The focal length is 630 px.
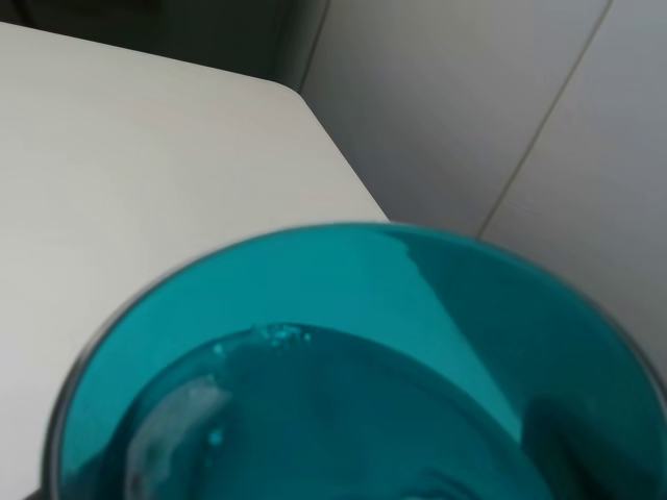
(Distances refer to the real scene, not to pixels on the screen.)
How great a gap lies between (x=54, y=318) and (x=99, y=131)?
0.182 m

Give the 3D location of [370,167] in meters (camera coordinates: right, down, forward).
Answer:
(0.036, -0.087, 0.655)

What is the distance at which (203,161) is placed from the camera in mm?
443

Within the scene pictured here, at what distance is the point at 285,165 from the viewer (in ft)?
1.587

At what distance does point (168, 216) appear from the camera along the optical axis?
378mm

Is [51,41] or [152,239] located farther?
[51,41]

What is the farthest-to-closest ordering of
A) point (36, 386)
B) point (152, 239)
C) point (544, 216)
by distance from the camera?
1. point (544, 216)
2. point (152, 239)
3. point (36, 386)

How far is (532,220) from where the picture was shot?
50.2 centimetres

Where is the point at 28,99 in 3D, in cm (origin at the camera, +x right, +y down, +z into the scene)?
(-20.6, -10.2, 43.1)

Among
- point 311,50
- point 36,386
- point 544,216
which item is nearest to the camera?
point 36,386

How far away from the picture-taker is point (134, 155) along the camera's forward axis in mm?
419

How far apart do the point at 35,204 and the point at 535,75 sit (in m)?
0.356

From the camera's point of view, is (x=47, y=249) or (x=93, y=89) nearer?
(x=47, y=249)

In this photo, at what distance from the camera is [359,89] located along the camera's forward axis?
0.656 meters

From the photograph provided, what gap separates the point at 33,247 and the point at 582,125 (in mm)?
364

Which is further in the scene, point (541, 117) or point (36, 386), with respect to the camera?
point (541, 117)

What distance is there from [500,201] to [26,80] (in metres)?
0.369

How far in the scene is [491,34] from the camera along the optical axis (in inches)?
20.05

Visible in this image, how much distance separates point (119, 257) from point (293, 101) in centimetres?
30.0

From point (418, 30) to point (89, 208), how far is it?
0.350 metres

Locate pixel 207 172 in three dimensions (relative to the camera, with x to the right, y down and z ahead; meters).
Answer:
(-0.087, -0.054, 0.434)

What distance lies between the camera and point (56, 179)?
369mm

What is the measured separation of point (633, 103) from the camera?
42.4cm
